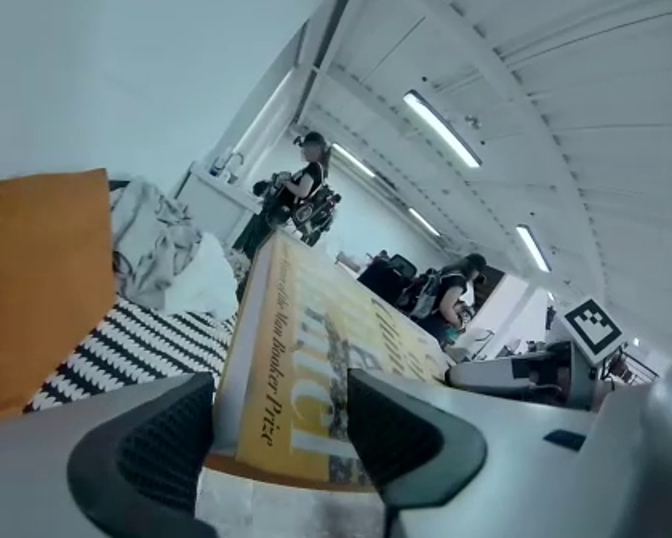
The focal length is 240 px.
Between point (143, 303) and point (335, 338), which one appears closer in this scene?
point (335, 338)

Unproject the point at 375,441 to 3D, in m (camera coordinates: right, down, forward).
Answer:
(0.016, 0.061, 0.078)

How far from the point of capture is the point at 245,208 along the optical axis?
54.71 inches

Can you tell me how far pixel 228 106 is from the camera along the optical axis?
116.5 centimetres

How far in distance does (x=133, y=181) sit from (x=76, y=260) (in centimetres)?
50.7

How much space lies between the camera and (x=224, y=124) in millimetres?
1315

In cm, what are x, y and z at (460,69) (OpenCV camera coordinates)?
(127.1, -181.6, 183.8)

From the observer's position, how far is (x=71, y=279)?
25.1 centimetres

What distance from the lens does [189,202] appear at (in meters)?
1.254

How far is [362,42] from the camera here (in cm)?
212.0

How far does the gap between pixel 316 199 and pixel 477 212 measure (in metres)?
3.716

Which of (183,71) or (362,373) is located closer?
(362,373)

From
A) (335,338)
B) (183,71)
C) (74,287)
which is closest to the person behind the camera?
(335,338)

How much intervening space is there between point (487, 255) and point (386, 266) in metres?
4.167

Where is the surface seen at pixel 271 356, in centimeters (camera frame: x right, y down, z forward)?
(-2.5, 3.5, 9.2)

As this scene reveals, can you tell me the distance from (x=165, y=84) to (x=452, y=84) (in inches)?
105.74

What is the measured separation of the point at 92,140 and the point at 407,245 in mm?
5851

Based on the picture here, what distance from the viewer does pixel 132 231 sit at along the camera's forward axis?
550mm

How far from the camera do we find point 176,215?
31.71 inches

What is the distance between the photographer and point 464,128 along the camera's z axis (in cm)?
261.6

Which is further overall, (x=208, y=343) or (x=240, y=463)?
(x=208, y=343)

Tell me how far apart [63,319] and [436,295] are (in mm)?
1996

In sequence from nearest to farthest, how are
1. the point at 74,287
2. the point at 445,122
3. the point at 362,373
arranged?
the point at 362,373, the point at 74,287, the point at 445,122
